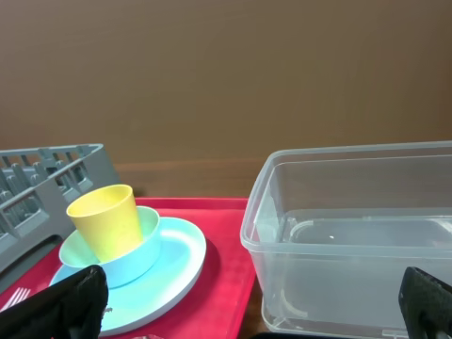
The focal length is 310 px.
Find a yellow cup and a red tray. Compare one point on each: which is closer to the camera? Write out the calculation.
Yellow cup: at (102, 212), depth ≈ 33.2 cm
Red tray: at (206, 314), depth ≈ 30.2 cm
Comparison: 30.2 < 33.2
Closer: red tray
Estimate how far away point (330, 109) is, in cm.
56.4
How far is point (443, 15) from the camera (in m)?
0.462
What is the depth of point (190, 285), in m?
0.320
